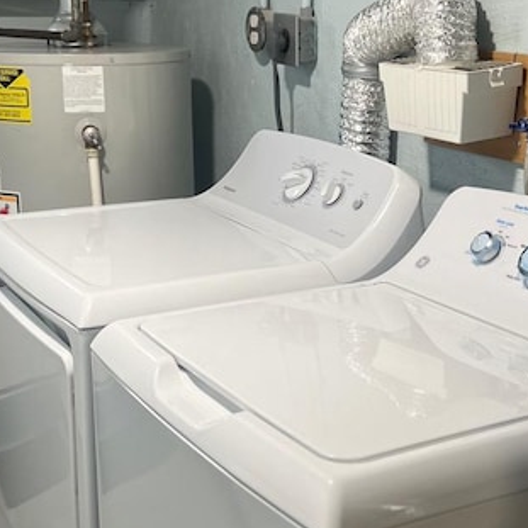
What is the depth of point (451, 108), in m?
1.95
